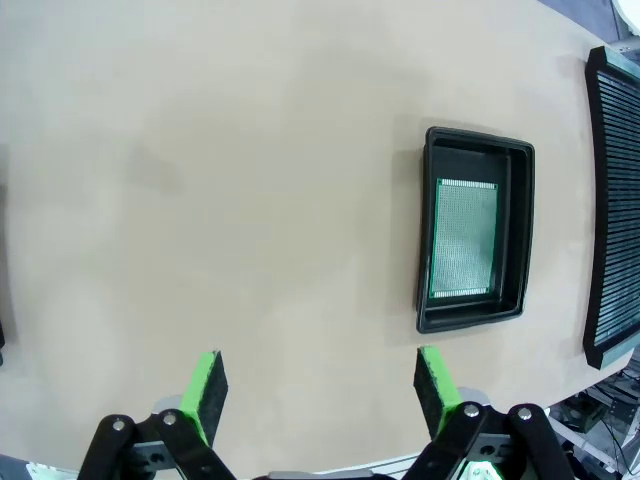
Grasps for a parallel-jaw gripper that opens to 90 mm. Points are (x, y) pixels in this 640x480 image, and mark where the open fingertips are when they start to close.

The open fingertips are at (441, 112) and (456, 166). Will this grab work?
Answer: Yes

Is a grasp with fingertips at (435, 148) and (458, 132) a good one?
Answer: No

